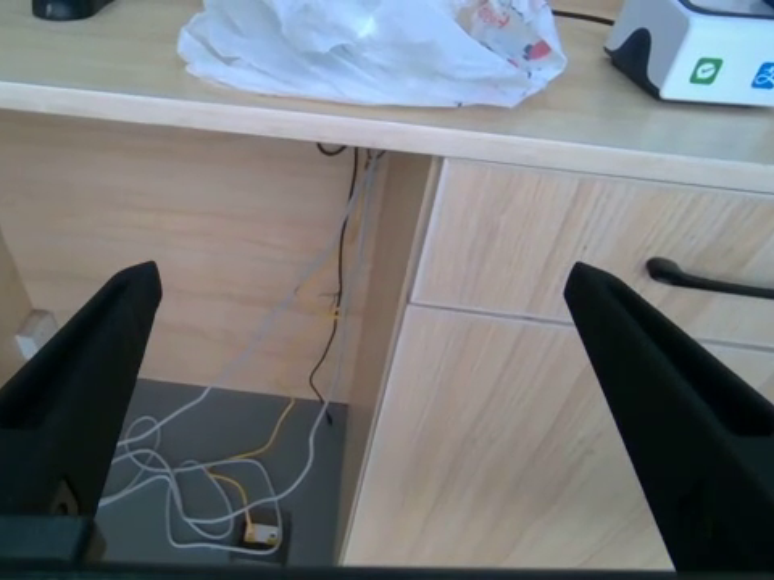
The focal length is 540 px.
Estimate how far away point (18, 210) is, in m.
1.006
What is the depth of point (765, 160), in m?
0.319
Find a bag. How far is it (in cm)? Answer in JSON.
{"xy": [420, 53], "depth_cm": 27.9}
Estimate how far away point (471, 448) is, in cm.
51.9
